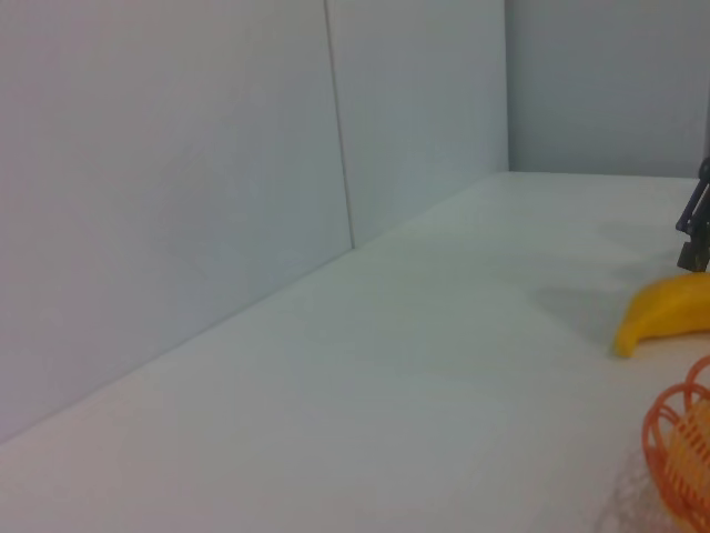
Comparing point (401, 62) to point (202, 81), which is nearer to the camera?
point (202, 81)

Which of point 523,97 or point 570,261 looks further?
point 523,97

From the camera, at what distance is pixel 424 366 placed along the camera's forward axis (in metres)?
0.43

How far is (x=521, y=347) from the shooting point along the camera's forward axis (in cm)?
43.8

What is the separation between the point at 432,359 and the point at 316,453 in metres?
0.11

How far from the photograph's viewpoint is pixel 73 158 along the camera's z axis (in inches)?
16.22

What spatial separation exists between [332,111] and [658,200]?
1.140 ft

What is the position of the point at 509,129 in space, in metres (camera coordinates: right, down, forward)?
(0.213, -0.185, 0.892)

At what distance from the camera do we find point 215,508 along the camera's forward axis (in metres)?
0.33

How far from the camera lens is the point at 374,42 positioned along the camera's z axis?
2.078ft

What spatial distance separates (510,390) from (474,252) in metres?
0.24

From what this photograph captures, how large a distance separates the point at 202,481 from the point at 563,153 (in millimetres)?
677

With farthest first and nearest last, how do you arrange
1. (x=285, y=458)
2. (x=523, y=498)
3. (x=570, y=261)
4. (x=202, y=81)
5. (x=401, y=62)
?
(x=401, y=62) → (x=570, y=261) → (x=202, y=81) → (x=285, y=458) → (x=523, y=498)

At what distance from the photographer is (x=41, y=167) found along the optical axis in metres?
0.40

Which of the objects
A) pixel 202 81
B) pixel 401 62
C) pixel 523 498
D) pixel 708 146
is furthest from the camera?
pixel 708 146

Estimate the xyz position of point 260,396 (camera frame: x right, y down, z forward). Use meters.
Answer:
(-0.054, 0.079, 0.419)

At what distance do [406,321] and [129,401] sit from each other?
0.20 meters

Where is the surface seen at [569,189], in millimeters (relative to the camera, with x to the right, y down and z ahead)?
(252, -91, 770)

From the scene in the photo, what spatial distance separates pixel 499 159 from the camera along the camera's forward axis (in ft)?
2.87

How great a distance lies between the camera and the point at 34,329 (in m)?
0.41

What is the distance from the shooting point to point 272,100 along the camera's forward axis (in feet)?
1.76

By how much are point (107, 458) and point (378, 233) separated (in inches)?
14.70
